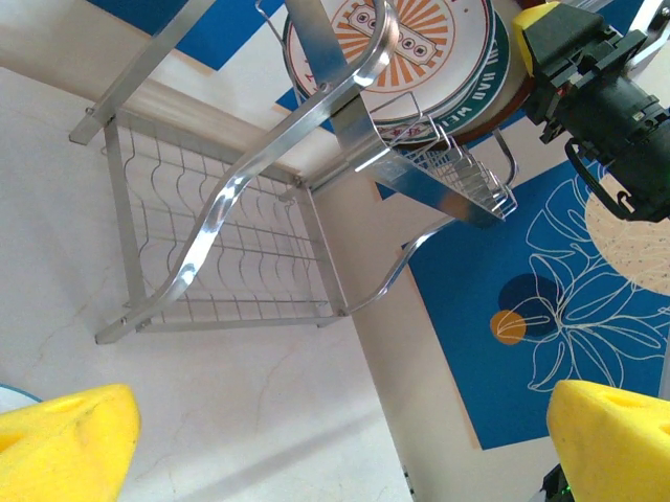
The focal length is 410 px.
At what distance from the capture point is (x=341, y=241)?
0.960m

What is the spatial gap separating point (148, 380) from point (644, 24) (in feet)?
1.896

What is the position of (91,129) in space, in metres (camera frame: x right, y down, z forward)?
(-0.301, -0.149, 0.503)

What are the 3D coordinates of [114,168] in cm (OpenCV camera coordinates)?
(-25.9, -9.5, 47.9)

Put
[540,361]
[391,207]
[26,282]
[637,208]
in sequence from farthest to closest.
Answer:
[391,207]
[540,361]
[26,282]
[637,208]

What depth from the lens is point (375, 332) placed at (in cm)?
88.9

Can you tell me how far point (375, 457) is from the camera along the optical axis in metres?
0.698

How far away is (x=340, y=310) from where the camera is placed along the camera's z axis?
71.3 cm

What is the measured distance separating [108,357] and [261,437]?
0.222 meters

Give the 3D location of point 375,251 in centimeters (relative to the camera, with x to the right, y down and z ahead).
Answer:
(8.7, 0.3, 90.8)

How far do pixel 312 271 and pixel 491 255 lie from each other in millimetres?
335

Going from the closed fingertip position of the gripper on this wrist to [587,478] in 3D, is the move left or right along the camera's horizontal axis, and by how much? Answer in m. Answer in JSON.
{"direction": "right", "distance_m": 0.048}

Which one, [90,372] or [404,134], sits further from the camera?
[90,372]

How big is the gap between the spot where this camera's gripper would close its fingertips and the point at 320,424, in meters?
0.588

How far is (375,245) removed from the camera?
0.910 meters

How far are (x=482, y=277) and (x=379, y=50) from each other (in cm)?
59.5

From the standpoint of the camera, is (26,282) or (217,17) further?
(217,17)

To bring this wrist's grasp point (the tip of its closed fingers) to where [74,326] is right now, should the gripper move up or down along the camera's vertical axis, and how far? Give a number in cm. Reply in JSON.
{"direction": "down", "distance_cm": 4.4}

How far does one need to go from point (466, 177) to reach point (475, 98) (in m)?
0.091

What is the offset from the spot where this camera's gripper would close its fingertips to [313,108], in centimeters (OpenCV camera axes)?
(-1.7, -13.5, 19.5)

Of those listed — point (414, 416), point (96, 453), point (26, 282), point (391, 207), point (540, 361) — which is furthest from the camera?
point (391, 207)

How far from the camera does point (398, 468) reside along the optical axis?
2.416 feet

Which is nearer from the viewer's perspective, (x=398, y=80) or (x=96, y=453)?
(x=96, y=453)

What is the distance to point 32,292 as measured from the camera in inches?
15.84

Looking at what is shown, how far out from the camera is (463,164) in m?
0.416

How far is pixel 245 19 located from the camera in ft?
1.792

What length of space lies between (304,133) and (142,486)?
1.226 ft
